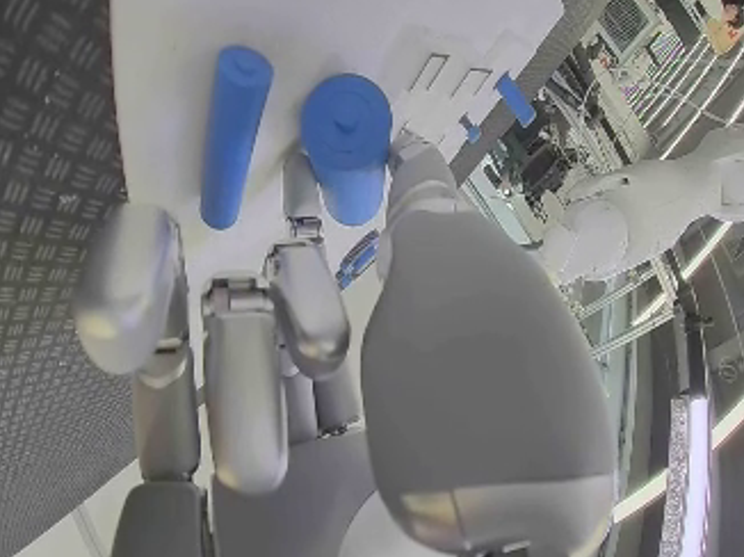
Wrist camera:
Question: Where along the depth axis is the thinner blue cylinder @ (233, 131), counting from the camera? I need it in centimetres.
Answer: The depth is 6.9 centimetres.

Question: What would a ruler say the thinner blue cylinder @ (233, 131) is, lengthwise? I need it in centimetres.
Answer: Best guess, 4.7 centimetres.

